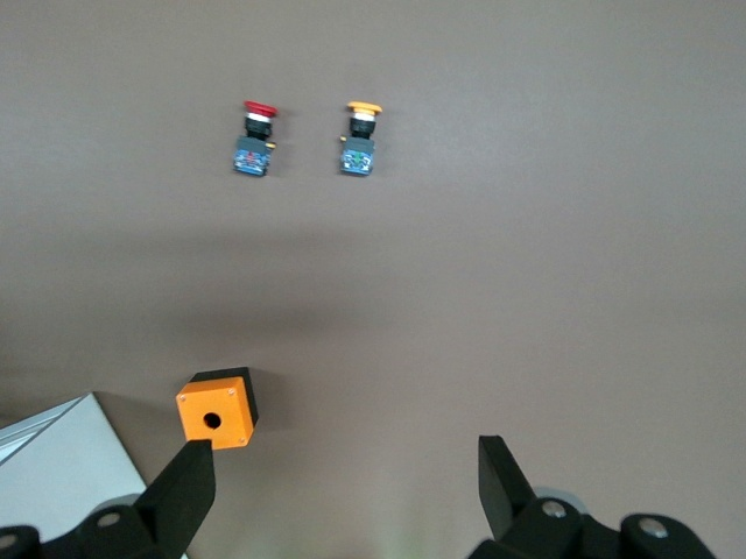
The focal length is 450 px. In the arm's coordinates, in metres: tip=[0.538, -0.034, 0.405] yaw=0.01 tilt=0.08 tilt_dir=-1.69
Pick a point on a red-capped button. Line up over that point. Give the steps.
Red-capped button: pixel (255, 139)
Spot straight below the gripper: (367, 264)
Offset right in the picture: about -0.122 m
Offset up in the picture: about 0.148 m
Picture right, in the arm's axes = (cos(yaw), sin(yaw)) = (cos(0.01), sin(0.01)) = (1.000, 0.010)
Picture up, in the arm's axes = (-sin(yaw), cos(yaw)) = (-0.010, 1.000)
Move = offset right * picture right + offset up * picture up = -0.122 * (1.000, 0.010) + 0.148 * (-0.010, 1.000) = (-0.123, 0.147) m
Goal = tip + move = (0.538, -0.034) + (-0.123, 0.147) = (0.415, 0.113) m
Distance to move = sqrt((-0.123)^2 + 0.147^2) = 0.192 m
Lined up before moving (within 0.02 m)? 0.192 >= 0.02, so no
